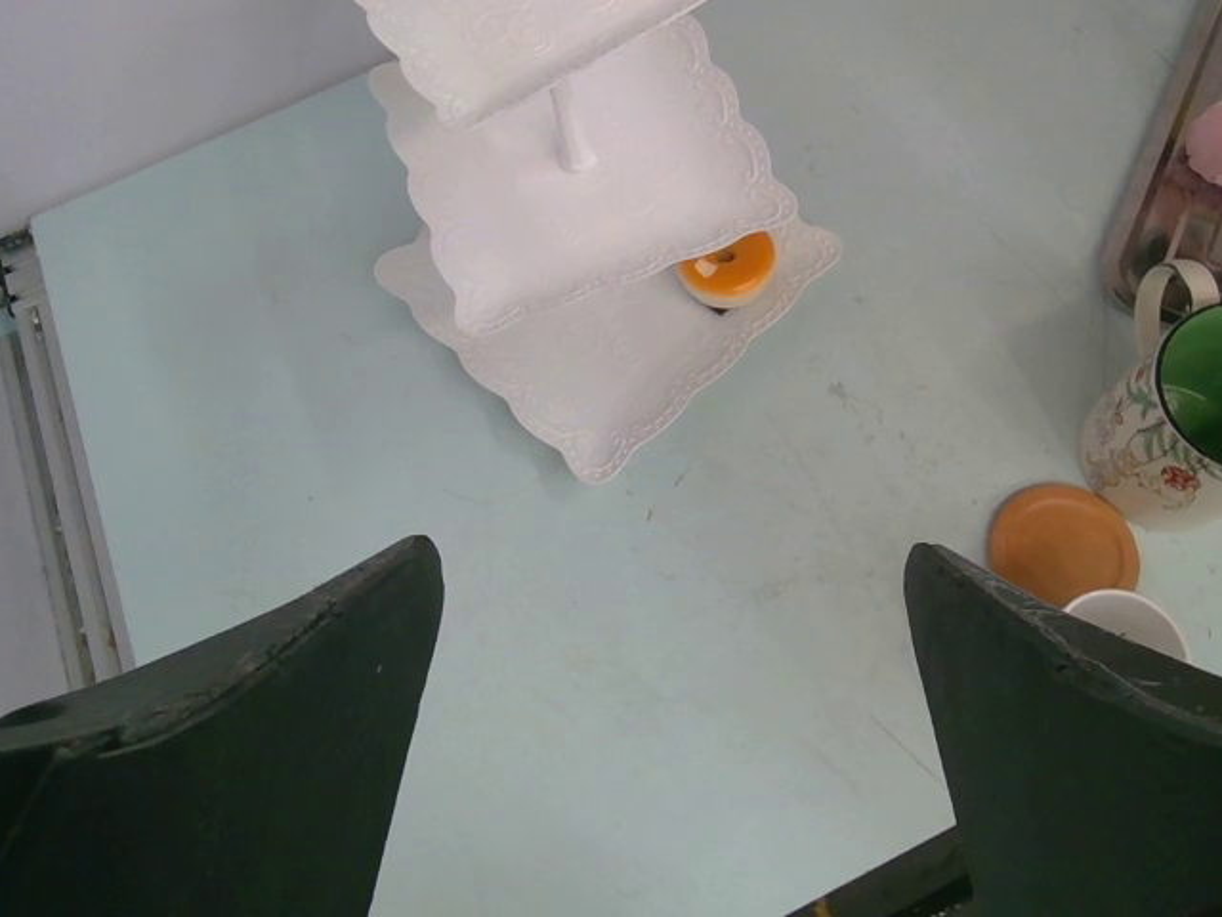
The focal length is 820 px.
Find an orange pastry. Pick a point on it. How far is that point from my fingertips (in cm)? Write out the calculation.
Where the fingertips would meet: at (664, 558), depth ~ 14.9 cm
Orange pastry: at (724, 277), depth ~ 55.1 cm
Ahead = object depth - fingertip depth = 55.1 - 14.9 = 40.2 cm
Right of the fingertips ~ 3.4 cm
Down from the fingertips ~ -14.0 cm
Straight-line distance = sqrt(ahead**2 + right**2 + down**2) = sqrt(40.2**2 + 3.4**2 + (-14.0)**2) = 42.7 cm
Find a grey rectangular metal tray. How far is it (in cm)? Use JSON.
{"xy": [1180, 220], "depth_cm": 57.5}
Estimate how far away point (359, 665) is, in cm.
11.0
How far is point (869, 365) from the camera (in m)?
0.561
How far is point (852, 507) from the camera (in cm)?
53.2
